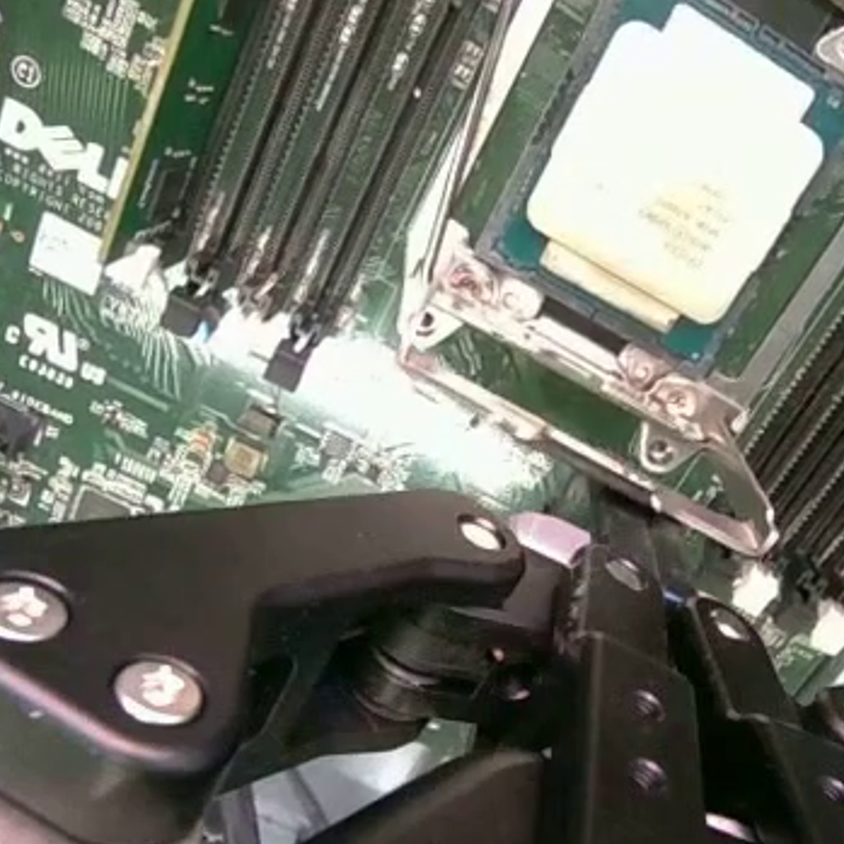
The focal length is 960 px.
The breadth of the cpu is about 0.043 meters.
The depth of the cpu is 0.172 meters.
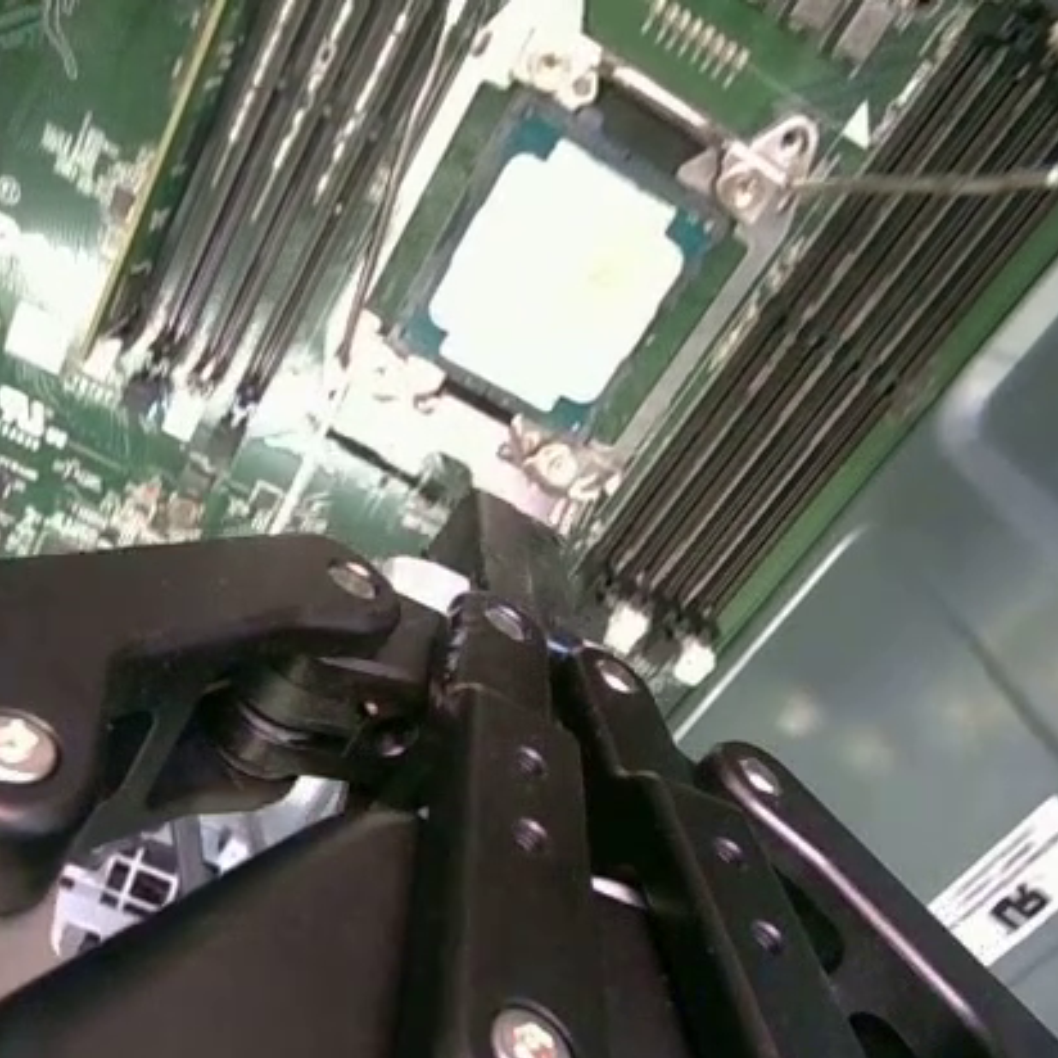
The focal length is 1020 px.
The depth of the cpu is 0.214 meters.
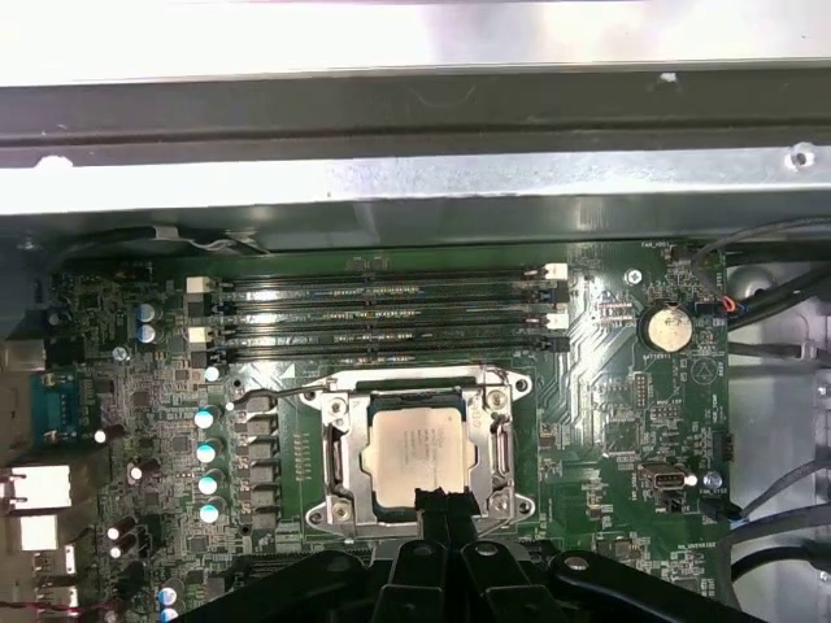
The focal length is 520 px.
The depth of the cpu is 0.225 meters.
